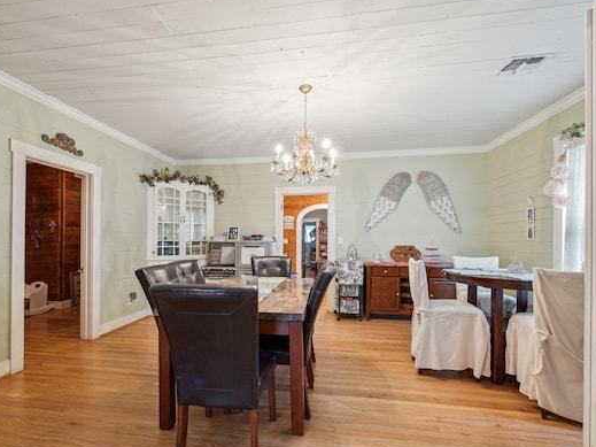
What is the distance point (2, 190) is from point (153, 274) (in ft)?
5.75

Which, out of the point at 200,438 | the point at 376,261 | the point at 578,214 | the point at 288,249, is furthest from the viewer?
the point at 288,249

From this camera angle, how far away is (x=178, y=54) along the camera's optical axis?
7.73 ft

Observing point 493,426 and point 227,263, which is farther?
point 227,263

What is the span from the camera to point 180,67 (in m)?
2.53

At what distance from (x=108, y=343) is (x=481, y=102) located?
4.88m

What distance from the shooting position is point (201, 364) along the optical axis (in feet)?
4.95

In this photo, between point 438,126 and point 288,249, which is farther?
point 288,249

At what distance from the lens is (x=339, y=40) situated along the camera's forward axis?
88.2 inches

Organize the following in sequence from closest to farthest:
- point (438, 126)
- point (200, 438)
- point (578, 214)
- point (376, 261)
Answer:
1. point (200, 438)
2. point (578, 214)
3. point (438, 126)
4. point (376, 261)

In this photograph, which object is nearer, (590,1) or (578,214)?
(590,1)

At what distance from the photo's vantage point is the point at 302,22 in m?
2.04

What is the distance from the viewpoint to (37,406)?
2125 millimetres

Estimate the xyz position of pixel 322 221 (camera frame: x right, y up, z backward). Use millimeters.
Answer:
(847, 74, -11559)

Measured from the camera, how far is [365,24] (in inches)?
82.0

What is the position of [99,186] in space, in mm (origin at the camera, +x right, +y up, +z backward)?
(-2462, 452, -3688)

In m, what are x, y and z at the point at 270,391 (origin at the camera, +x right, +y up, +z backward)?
(-0.19, -1.12, -2.04)

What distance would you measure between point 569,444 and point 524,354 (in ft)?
2.15

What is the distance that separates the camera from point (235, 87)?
2887 mm

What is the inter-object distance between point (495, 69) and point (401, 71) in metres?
0.77

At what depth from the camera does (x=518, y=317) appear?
8.64 feet

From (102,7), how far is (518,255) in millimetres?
4867

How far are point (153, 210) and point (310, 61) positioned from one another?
3.39 m
